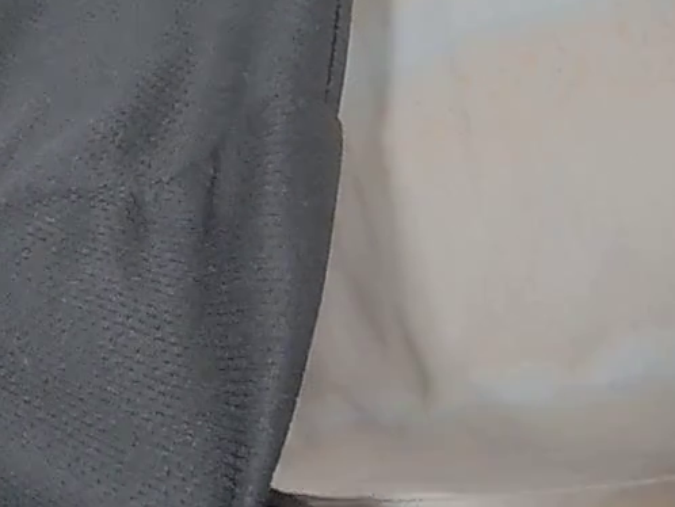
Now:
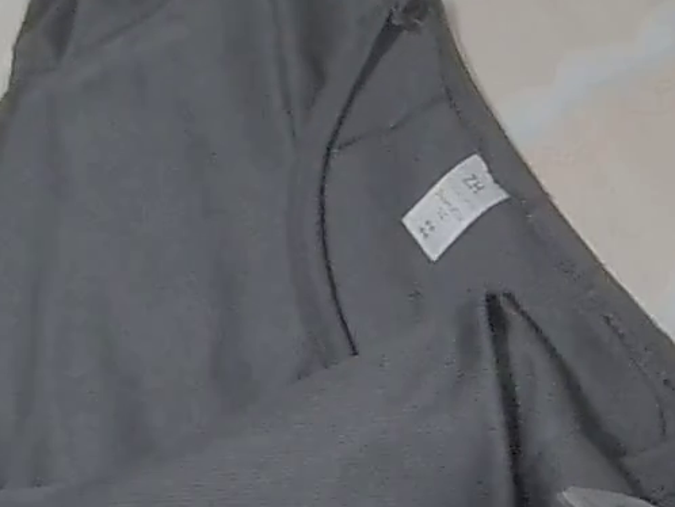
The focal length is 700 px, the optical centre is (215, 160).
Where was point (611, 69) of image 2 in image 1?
out of view
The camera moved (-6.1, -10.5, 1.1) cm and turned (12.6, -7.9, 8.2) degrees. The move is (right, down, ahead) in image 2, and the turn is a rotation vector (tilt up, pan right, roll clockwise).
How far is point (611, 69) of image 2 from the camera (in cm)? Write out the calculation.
Same point in image 1: out of view, so can't triangulate
Depth ~ 20.0 cm
